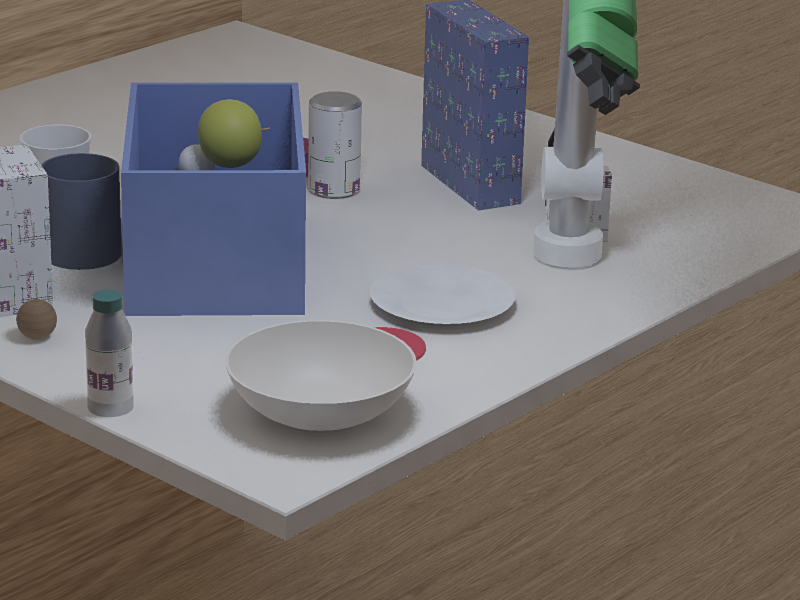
**Question:** Estimate the distance from the camera to the bowl @ column 320, row 372.
**Answer:** 2.42 metres.

**Question:** Is the ball @ column 36, row 319 at less than 5.2 metres from the camera? Answer yes or no.
**Answer:** Yes.

**Question:** Of the mug @ column 84, row 210 and the spot at pixel column 286, row 473, is the latter farther from the camera? Answer yes or no.
**Answer:** No.

**Question:** i need the depth for the bottle @ column 109, row 356
**Answer:** 2.32 metres.

**Question:** How far off is the mug @ column 84, row 210 from the ball @ column 36, row 319?
**Answer:** 0.21 metres.

